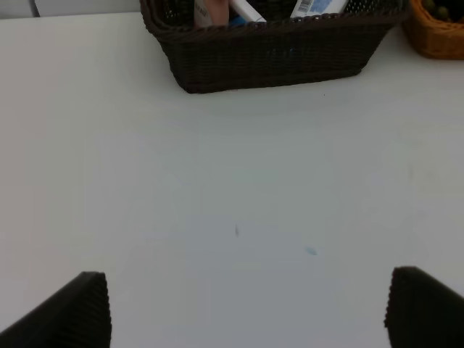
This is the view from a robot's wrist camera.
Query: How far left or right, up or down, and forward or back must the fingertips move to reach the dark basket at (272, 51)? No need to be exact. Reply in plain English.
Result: 37 mm to the right, 15 mm up and 378 mm forward, gripper frame.
